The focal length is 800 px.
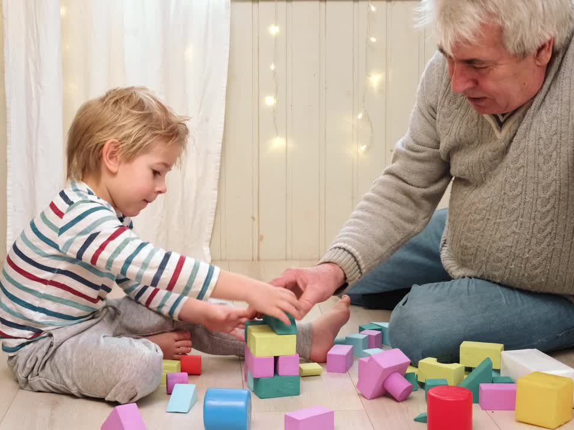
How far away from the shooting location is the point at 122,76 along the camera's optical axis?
2573mm

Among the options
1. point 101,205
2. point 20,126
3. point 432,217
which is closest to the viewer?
point 101,205

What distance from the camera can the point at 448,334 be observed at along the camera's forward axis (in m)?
1.65

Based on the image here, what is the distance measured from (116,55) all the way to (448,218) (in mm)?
1262

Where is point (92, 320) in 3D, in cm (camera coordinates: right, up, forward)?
(-38, -21, 159)

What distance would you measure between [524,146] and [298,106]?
132cm

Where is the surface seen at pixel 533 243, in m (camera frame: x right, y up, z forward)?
(0.49, -0.06, 1.61)

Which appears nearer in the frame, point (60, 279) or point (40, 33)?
point (60, 279)

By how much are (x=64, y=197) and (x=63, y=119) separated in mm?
1163

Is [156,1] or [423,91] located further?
[156,1]

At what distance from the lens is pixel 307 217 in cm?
286

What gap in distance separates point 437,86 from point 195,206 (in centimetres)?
121

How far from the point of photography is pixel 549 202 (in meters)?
1.57

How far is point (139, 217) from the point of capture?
2.63m

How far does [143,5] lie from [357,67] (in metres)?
0.75

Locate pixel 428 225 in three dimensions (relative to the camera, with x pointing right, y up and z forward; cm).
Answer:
(38, -3, 213)

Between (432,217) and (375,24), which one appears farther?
(375,24)

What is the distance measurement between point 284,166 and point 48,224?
139cm

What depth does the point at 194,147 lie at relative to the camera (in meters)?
2.67

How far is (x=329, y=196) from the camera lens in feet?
9.35

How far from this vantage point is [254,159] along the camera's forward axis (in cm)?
280

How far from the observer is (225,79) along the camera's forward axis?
2.69 m

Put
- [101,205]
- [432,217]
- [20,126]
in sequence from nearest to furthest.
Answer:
[101,205] < [432,217] < [20,126]
